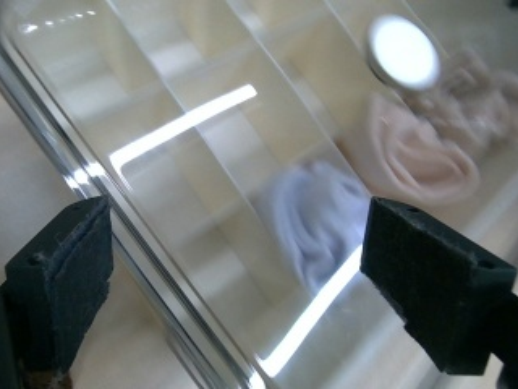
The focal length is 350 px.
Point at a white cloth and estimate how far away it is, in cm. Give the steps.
Pixel: (313, 201)
Edge pixels: (290, 170), (347, 256)
Span in the image = √((347 − 290)² + (256 − 170)²) = 103 px
True span ≈ 4.0 cm
Distance = focal length × true span / span in the image = 350 × 4.0 / 103 = 13.6 cm
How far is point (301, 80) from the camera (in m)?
0.231
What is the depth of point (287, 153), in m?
0.213
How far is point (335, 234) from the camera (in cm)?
13.4
